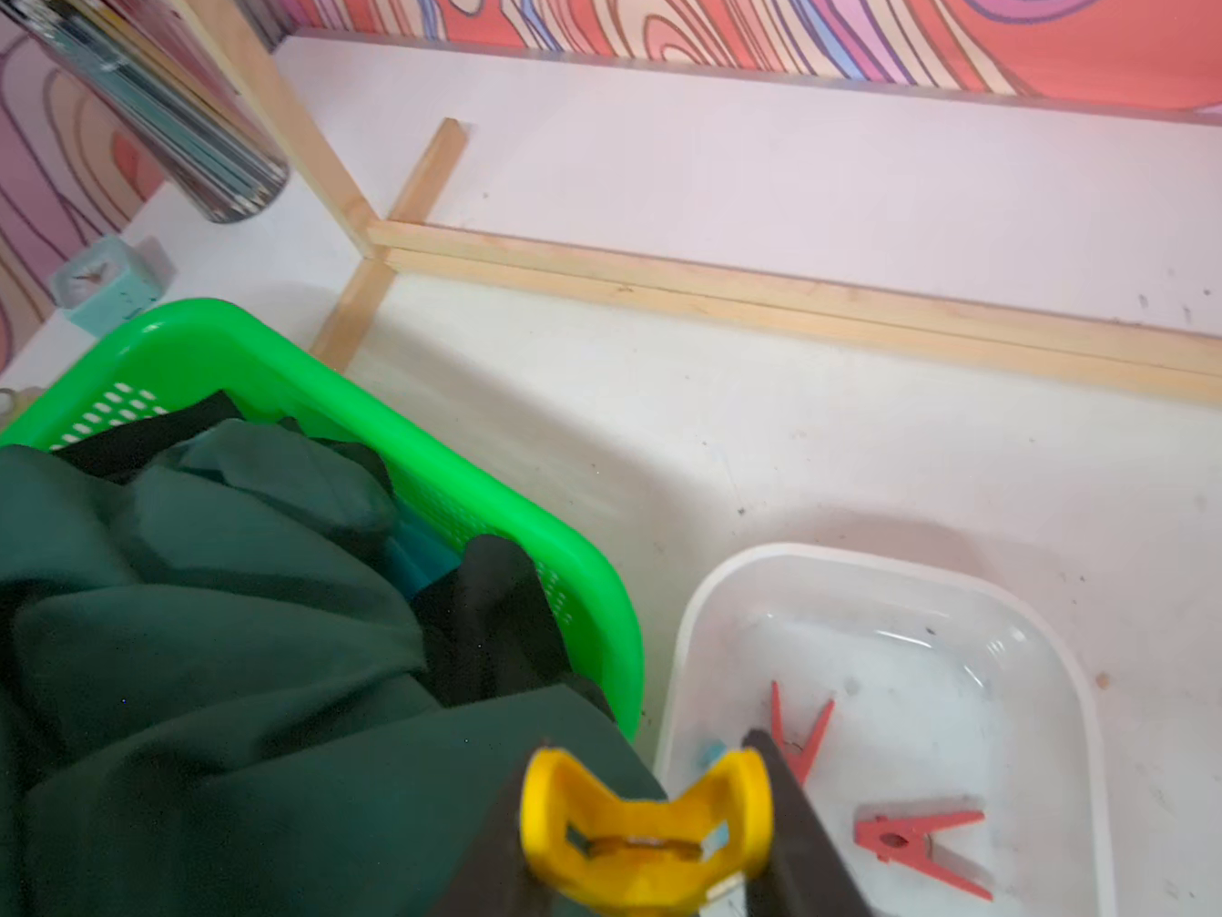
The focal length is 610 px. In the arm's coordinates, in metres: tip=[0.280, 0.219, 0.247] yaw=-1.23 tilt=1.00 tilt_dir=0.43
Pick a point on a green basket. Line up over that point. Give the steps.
Green basket: pixel (194, 347)
Spot straight below the gripper: (686, 771)
Error right in the picture: about -0.312 m
Error up in the picture: about 0.217 m
Picture right, in the arm's axes = (cos(yaw), sin(yaw)) = (cos(-1.23), sin(-1.23)) = (0.334, -0.942)
Picture up, in the arm's axes = (-sin(yaw), cos(yaw)) = (0.942, 0.334)
Move = error right * picture right + error up * picture up = -0.312 * (0.334, -0.942) + 0.217 * (0.942, 0.334) = (0.100, 0.366) m
Goal = tip + move = (0.280, 0.219) + (0.100, 0.366) = (0.380, 0.585) m
Length of the move = sqrt(0.100^2 + 0.366^2) = 0.379 m
Already lined up (within 0.02 m)? 0.379 >= 0.02, so no
